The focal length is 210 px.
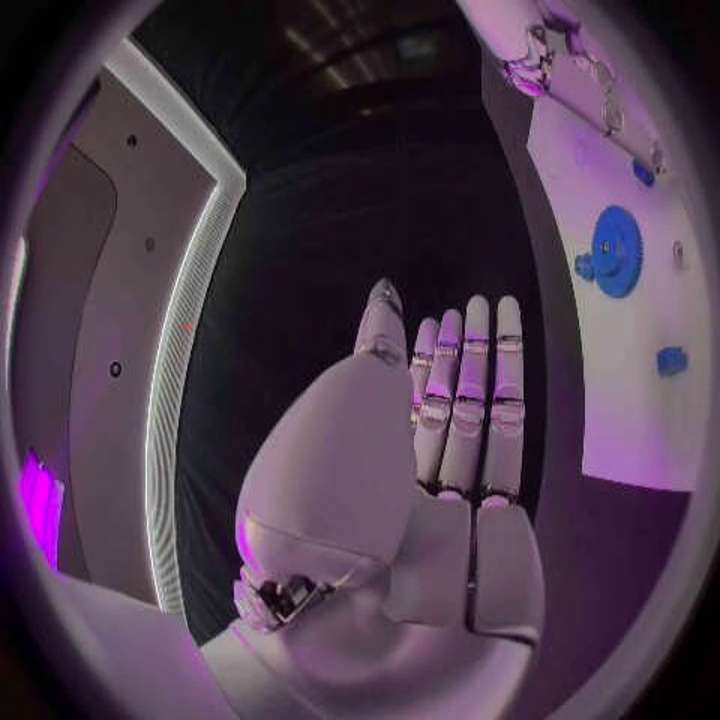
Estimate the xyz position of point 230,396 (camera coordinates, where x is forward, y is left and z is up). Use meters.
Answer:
(0.724, 0.538, -0.121)

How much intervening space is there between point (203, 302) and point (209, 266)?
18.6 cm

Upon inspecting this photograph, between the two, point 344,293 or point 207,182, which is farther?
point 207,182

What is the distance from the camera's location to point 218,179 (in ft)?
3.115

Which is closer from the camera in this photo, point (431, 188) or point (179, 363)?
point (431, 188)

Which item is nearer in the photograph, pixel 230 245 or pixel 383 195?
pixel 383 195

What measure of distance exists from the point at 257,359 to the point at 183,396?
1.999 feet

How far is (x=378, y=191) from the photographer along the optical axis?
72.7cm

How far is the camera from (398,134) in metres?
0.775

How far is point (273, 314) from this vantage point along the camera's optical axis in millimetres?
745

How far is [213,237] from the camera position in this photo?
39.20 inches

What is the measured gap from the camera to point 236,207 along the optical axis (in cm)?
110.4

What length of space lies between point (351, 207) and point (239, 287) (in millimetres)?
612

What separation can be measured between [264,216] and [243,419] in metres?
0.876

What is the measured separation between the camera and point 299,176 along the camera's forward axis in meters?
0.962

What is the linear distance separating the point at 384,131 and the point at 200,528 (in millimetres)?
1818

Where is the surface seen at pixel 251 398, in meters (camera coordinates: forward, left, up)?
(0.689, 0.413, -0.114)

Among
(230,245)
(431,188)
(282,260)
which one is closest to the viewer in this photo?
(431,188)

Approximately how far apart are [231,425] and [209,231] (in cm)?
100.1

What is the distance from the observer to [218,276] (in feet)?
3.213

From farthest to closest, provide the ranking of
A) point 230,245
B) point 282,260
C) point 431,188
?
point 230,245, point 282,260, point 431,188

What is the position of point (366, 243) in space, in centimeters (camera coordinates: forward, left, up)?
(68.2, -1.5, 33.1)

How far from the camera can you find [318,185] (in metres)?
0.873
